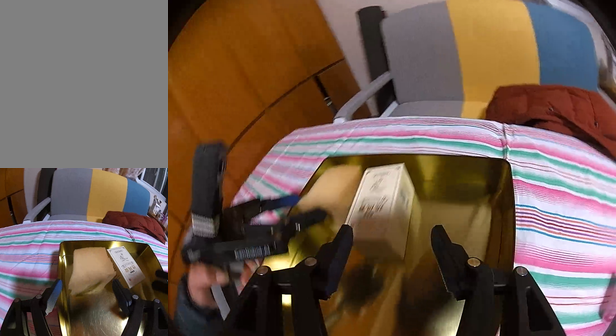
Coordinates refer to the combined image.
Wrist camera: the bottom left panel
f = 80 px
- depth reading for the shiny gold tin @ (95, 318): 12.6 cm.
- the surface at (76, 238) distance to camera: 26.6 cm.
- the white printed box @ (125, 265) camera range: 14.9 cm.
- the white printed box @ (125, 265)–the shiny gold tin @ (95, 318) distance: 12.4 cm.
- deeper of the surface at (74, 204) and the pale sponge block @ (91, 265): The surface at (74, 204).
